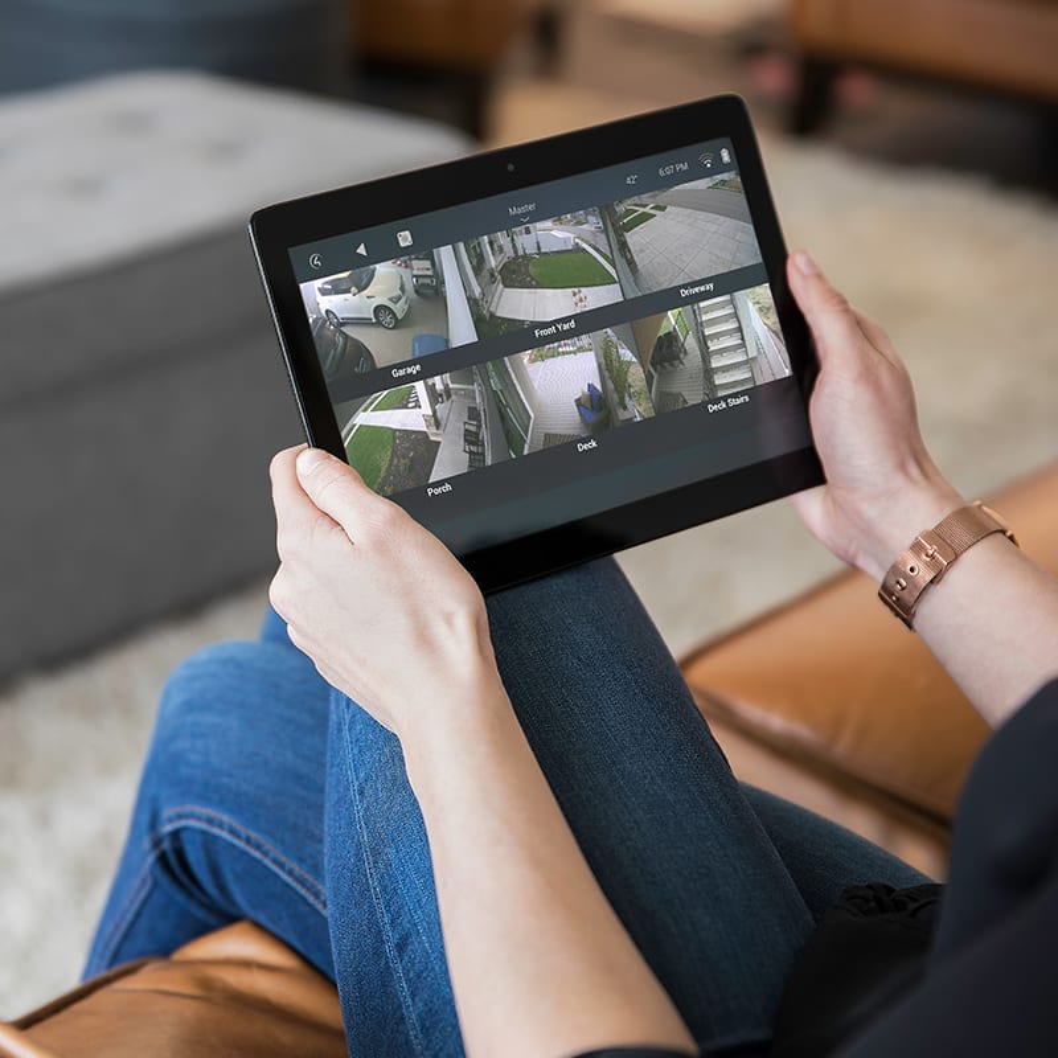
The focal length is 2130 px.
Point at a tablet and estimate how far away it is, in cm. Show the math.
Pixel: (552, 339)
Edges: (282, 335), (806, 339)
Apparent size = √((806 - 282)² + (339 - 335)²) = 524 px
Actual size ≈ 22.9 cm
Depth = focal length · actual size / apparent size = 2130 · 22.9 / 524 = 93.1 cm
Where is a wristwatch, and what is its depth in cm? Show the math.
Pixel: (936, 556)
Edges: (884, 602), (991, 508)
Apparent size = √((991 - 884)² + (602 - 508)²) = 142 px
Actual size ≈ 6.2 cm
Depth = focal length · actual size / apparent size = 2130 · 6.2 / 142 = 93.0 cm
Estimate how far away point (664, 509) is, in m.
0.95
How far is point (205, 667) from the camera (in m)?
1.02
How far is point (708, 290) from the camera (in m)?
0.95
